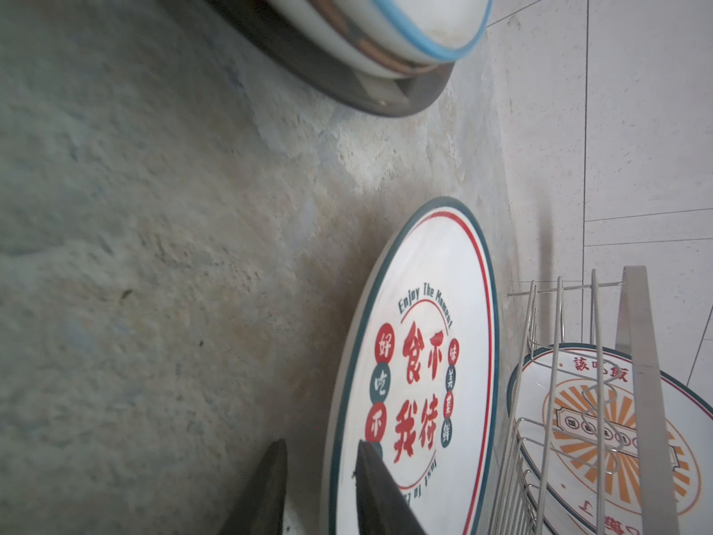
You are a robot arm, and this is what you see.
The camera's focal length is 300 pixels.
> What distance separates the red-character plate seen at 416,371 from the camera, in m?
approximately 0.164 meters
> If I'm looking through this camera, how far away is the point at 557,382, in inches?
approximately 13.2 inches
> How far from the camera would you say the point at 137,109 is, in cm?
approximately 6.2 centimeters
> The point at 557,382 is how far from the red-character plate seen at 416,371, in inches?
approximately 10.0 inches
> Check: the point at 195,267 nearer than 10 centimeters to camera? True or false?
true
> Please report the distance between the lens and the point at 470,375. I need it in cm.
approximately 22.0 centimeters
